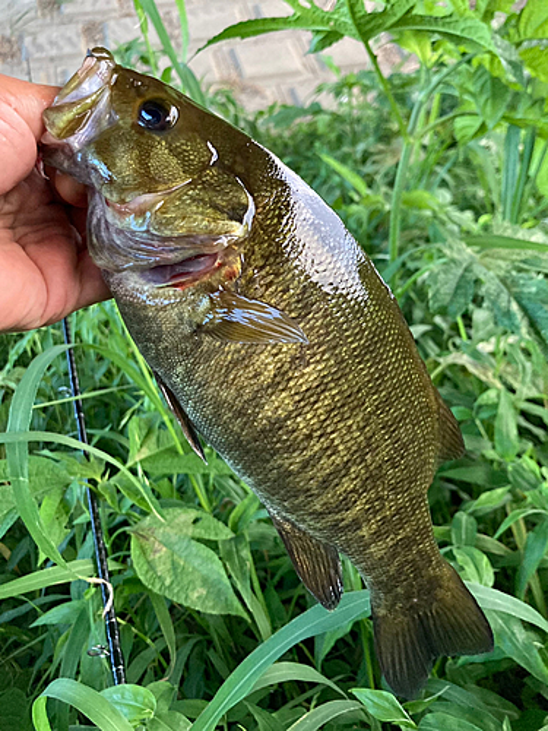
> I'm about to grab the plant stem near <398, 205>. How wide is it? I need it in millimetres. No need to be exact.
Maybe 8 mm.
> Camera distance of the fishing rod? I need it in millimetres. No need to be exact.
Approximately 596 mm.
